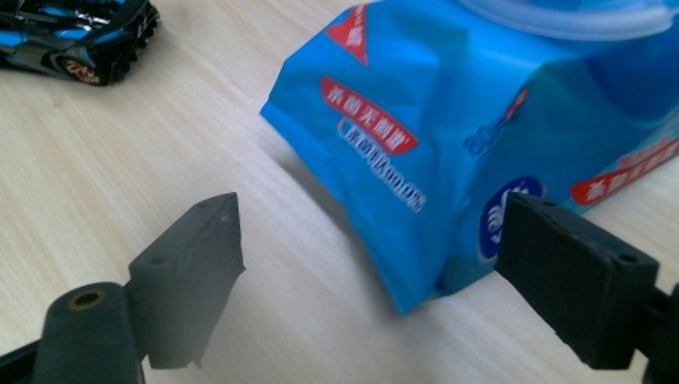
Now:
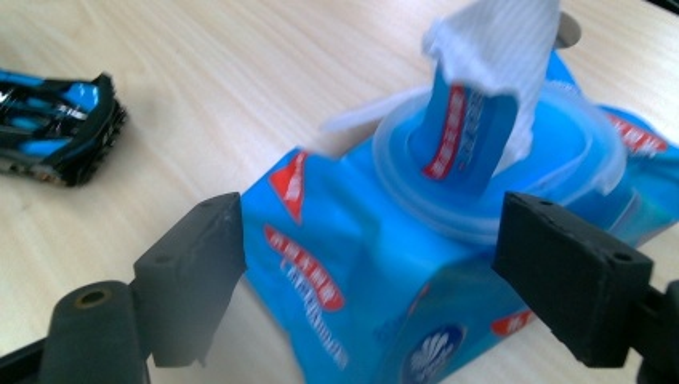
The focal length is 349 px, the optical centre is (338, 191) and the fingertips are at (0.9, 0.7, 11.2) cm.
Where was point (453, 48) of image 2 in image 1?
out of view
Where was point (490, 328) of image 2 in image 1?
[569, 194]
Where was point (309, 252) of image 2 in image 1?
[373, 101]
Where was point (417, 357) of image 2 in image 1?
[494, 213]
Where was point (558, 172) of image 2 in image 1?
out of view
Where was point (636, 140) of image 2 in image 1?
out of view
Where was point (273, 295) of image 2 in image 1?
[327, 166]
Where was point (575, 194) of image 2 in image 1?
out of view
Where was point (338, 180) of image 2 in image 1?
[410, 9]
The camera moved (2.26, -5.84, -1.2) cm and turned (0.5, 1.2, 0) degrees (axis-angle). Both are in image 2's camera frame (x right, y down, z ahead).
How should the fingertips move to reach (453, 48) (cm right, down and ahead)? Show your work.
Same point in image 1: out of view, so can't triangulate
Estimated depth ≈ 10.4 cm
Right of the camera = (x − centre x) × depth / focal length = (453 − 338) × 10.4 / 349 = 3.4 cm
Down from the camera = (y − centre y) × depth / focal length = (48 − 191) × 10.4 / 349 = -4.3 cm
From the fingertips = (right, down, depth) − fingertips = (3.4, -4.3, 10.4) − (0.9, 0.7, 11.2) = (2.5, -5.0, -0.8) cm
If I closed now, would that point be between the fingertips? no
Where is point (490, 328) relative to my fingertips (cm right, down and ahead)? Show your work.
Same point in image 1: (569, 194)
Lens distortion: small
With the camera's turn undone = (569, 194) rotated by (-0.5, -1.2, 0) degrees = (559, 197)
Shift in y = 197 − 328 = -131 px
Pixels from centre = 197 − 191 = 6 px
Depth = (focal length × move down − pixels from centre × move ahead) / shift = (349 × (-5.84) − 6 × (-1.2)) / (-131) = (-2038.16 − (-7.2)) / (-131) = -2030.96 / (-131) = 15.5 cm
Right of the camera = (x − centre x) × depth / focal length = (490 − 338) × 15.5 / 349 = 6.8 cm
Down from the camera = (y − centre y) × depth / focal length = (328 − 191) × 15.5 / 349 = 6.1 cm
From the fingertips = (right, down, depth) − fingertips = (6.8, 6.1, 15.5) − (0.9, 0.7, 11.2) = (5.9, 5.4, 4.3) cm
If I closed now, would that point be between the fingertips? no
